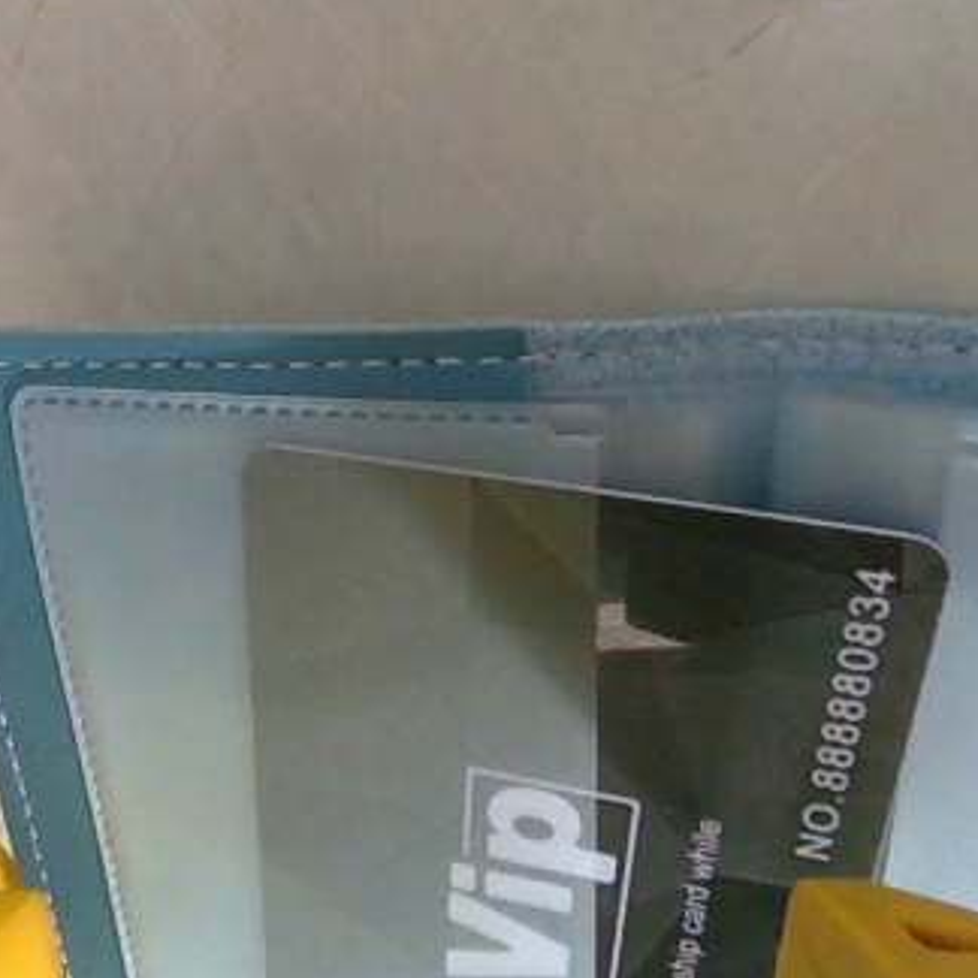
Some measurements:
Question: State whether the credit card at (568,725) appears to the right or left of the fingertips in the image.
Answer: Right

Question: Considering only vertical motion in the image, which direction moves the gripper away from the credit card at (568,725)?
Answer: Down

